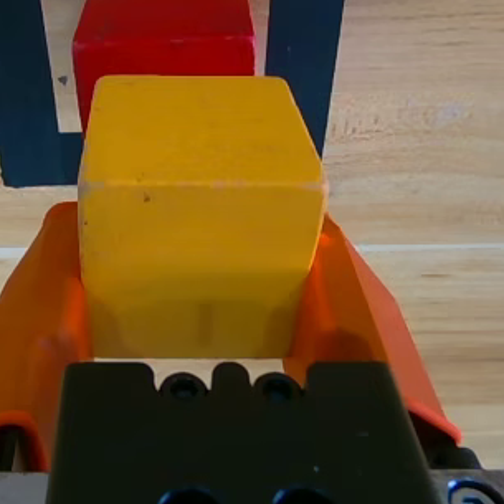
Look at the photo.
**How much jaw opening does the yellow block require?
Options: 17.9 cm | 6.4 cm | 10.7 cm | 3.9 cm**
3.9 cm

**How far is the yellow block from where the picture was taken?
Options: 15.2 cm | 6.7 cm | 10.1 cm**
10.1 cm

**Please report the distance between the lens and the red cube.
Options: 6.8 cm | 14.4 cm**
14.4 cm

